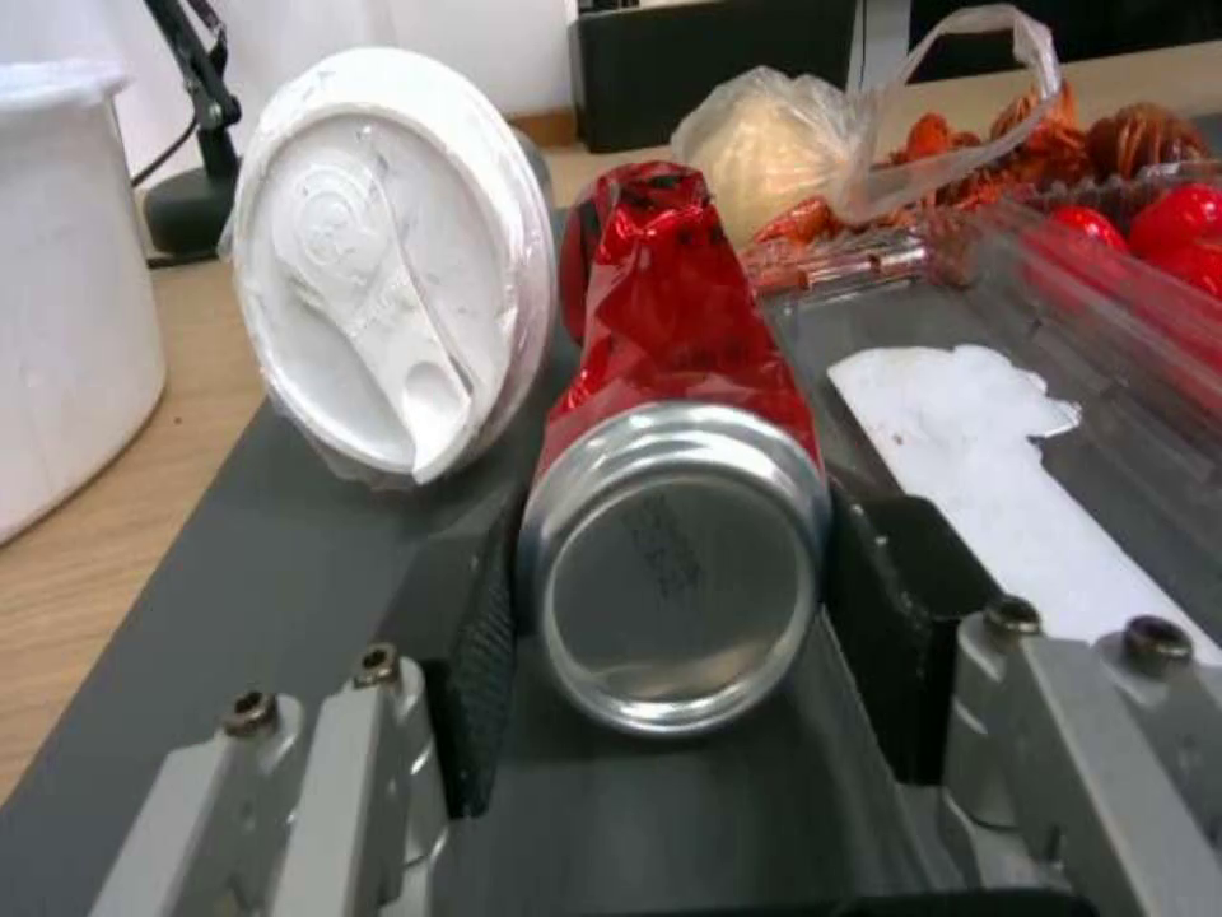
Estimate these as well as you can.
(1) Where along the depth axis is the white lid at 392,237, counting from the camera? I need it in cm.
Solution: 15.8
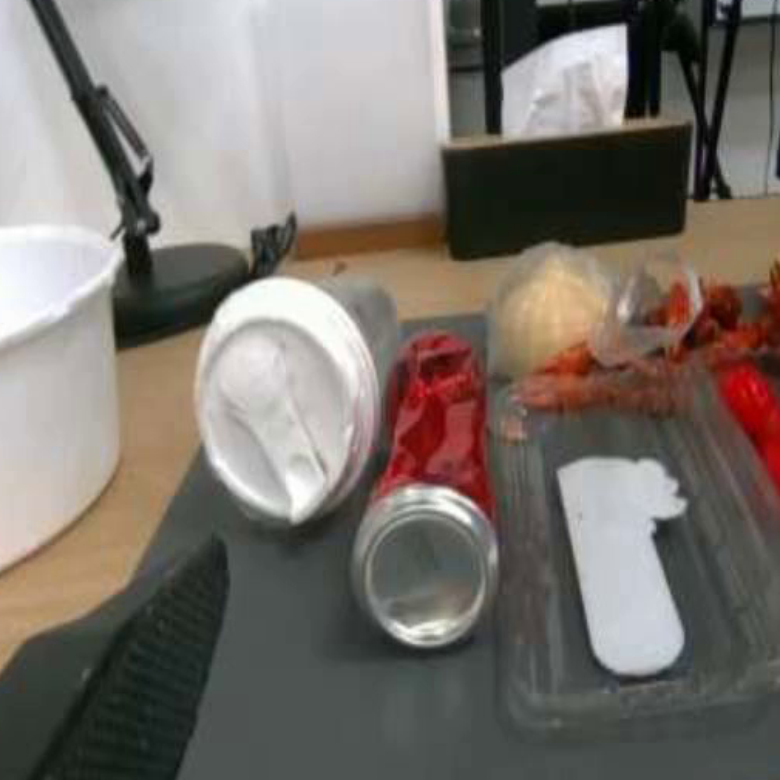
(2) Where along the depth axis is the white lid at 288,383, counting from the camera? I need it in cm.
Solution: 34.7
